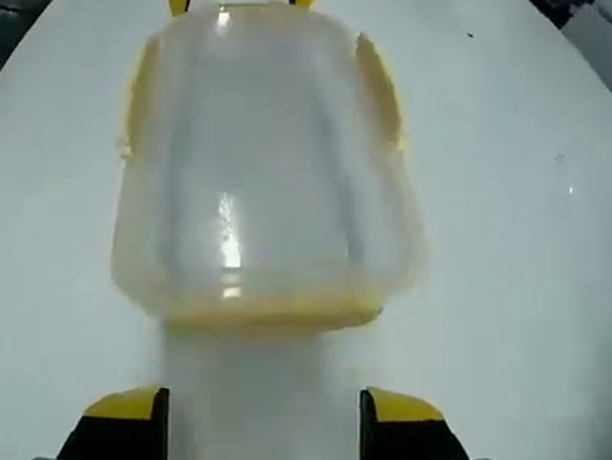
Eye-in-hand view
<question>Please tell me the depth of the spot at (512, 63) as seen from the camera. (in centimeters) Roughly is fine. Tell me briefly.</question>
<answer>The z-distance from the camera to the spot at (512, 63) is 37 centimeters.</answer>
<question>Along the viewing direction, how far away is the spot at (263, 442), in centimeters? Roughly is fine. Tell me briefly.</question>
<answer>From the lens, the spot at (263, 442) is about 14 centimeters away.</answer>
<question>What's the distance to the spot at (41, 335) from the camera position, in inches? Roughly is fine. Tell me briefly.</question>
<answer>The camera is separated from the spot at (41, 335) by 5 inches.</answer>
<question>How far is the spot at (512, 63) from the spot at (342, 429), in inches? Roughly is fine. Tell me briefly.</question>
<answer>Between the spot at (512, 63) and the spot at (342, 429), the distance is 20 inches.</answer>
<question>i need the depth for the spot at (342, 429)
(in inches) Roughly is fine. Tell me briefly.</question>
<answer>The spot at (342, 429) has a depth from the camera of 6 inches.</answer>
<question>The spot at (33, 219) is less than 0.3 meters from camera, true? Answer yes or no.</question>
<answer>Yes.</answer>
